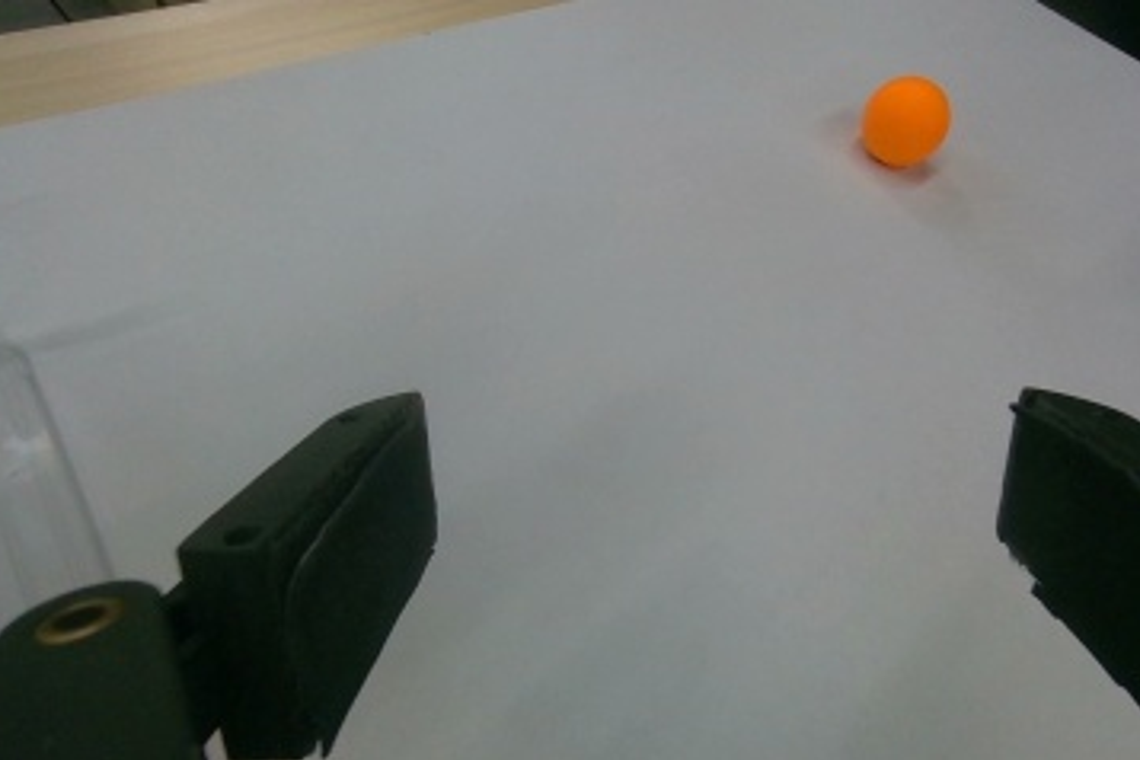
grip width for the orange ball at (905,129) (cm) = 4
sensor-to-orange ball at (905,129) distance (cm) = 32
